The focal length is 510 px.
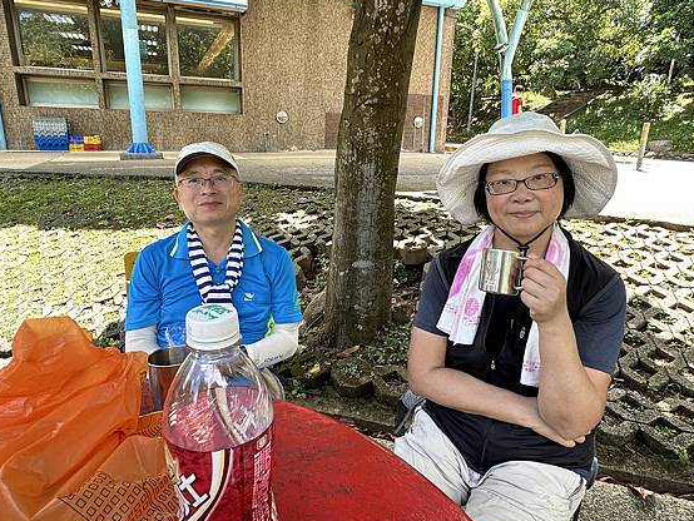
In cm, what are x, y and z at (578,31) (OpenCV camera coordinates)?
(1096, -1085, 2395)

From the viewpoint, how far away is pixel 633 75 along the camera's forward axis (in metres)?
23.5

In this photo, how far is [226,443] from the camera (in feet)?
2.57

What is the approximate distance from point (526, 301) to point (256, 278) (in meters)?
1.11

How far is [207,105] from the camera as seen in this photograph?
1226 cm

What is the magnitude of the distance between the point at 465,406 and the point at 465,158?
0.78 metres

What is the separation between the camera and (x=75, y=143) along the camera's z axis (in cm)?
1098

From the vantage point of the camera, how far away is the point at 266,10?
1187cm

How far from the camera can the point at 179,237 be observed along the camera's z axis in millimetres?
2026

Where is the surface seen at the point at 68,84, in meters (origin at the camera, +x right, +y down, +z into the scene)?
(-6.17, -3.90, 11.05)

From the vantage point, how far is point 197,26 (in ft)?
38.3

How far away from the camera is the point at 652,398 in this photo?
273 centimetres

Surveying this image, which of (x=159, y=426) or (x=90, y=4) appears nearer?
(x=159, y=426)

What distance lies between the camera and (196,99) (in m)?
12.1

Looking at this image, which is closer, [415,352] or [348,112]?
[415,352]

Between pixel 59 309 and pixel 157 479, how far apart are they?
3539mm

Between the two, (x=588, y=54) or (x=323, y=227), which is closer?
(x=323, y=227)

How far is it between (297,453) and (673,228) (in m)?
4.83

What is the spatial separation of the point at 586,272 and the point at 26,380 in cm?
148

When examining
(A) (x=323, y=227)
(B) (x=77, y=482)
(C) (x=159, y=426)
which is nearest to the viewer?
(B) (x=77, y=482)

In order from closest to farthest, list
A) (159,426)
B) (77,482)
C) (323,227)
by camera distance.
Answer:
(77,482) < (159,426) < (323,227)

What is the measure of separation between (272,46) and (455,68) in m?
18.6

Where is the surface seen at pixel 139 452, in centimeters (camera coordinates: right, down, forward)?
(-37, 34, 90)
